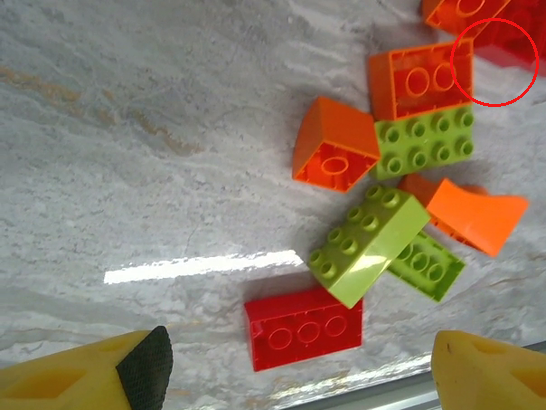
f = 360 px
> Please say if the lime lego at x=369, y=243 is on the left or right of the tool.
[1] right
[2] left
[1] right
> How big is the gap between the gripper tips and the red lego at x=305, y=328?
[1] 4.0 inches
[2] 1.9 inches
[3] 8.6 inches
[1] 4.0 inches
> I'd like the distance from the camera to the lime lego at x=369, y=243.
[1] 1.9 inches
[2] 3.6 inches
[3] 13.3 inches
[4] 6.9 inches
[4] 6.9 inches
